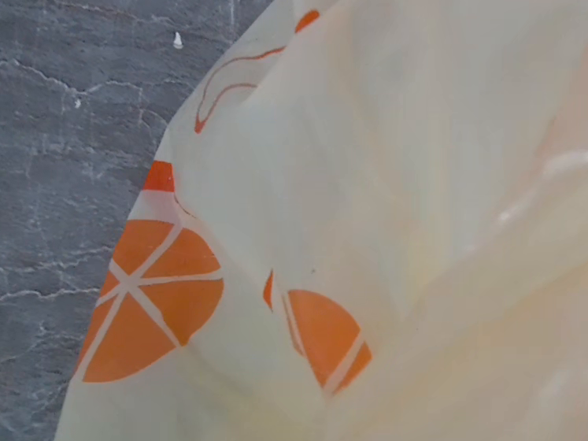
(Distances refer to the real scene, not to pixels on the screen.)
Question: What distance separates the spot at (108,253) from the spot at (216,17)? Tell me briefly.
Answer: About 72 mm.

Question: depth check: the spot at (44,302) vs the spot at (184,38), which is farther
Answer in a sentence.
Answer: It would be the spot at (184,38).

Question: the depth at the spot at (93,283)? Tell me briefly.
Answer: Somewhere near 145 mm.

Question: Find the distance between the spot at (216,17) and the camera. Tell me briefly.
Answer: Estimated at 167 mm.

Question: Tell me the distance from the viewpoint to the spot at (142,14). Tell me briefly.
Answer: Around 163 mm.

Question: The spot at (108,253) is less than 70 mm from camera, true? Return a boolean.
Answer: false

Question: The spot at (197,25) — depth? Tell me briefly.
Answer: About 165 mm.

